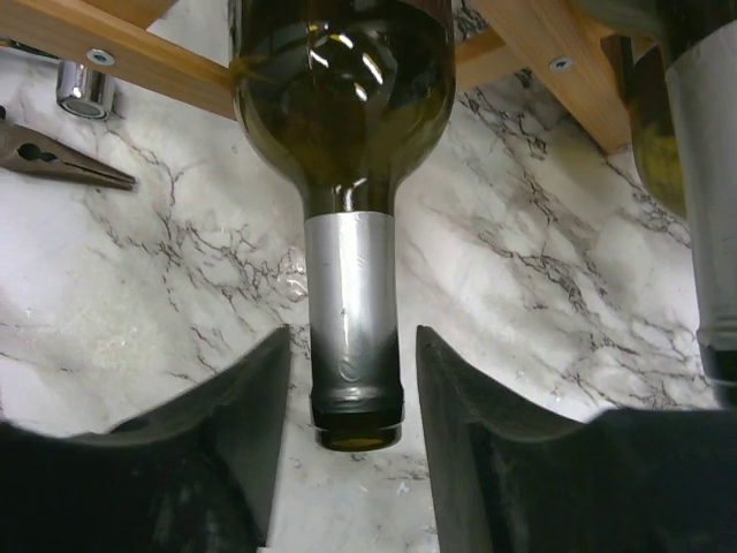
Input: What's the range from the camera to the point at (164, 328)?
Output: It's roughly 8.4 inches from the lens.
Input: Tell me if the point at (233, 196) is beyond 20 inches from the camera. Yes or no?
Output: no
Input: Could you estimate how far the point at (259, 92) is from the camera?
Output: Estimated at 5.1 inches.
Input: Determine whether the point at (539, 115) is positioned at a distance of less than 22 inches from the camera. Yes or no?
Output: yes
